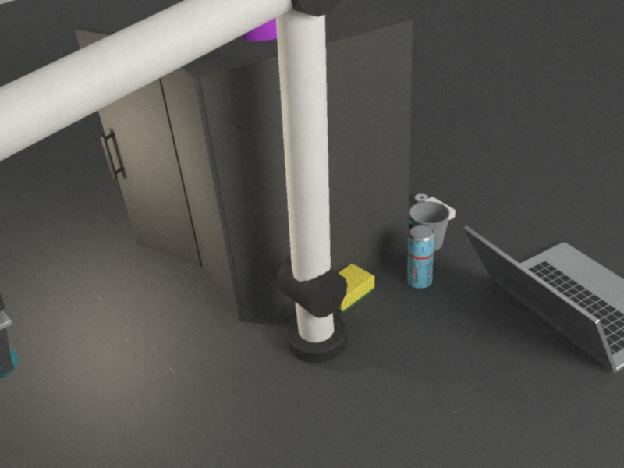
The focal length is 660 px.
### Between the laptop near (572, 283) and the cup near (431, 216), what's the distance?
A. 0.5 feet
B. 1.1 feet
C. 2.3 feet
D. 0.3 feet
B

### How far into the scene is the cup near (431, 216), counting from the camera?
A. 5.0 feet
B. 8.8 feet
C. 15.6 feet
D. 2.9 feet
A

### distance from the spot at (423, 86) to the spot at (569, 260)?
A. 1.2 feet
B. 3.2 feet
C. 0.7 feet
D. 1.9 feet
B

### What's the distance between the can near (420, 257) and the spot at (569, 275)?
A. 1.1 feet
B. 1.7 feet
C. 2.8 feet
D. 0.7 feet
A

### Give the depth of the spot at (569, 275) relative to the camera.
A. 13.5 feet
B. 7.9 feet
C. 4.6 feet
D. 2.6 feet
C

